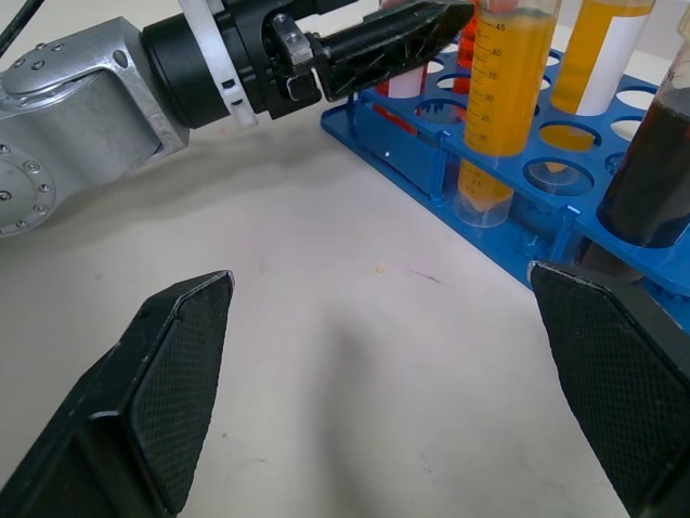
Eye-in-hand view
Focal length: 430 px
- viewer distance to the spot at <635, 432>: 6.7 cm
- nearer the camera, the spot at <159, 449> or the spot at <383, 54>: the spot at <159, 449>
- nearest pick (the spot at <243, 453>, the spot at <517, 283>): the spot at <243, 453>
